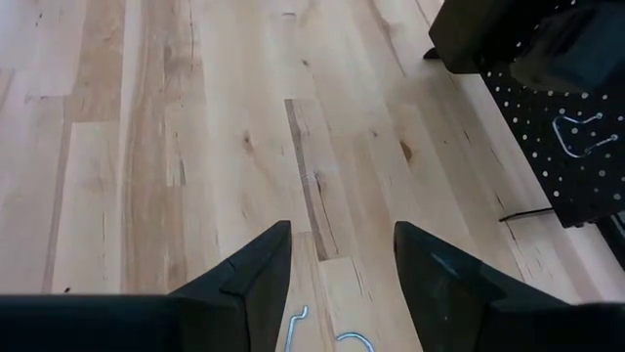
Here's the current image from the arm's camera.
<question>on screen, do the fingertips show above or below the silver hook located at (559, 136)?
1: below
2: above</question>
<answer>1</answer>
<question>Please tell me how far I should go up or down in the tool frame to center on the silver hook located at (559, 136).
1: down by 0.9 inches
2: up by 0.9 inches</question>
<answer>1</answer>
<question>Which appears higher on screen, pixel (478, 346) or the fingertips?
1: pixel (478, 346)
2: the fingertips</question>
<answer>2</answer>
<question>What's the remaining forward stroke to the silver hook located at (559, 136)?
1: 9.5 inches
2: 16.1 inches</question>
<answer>1</answer>
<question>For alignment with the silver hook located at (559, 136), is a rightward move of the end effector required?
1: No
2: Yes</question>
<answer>2</answer>
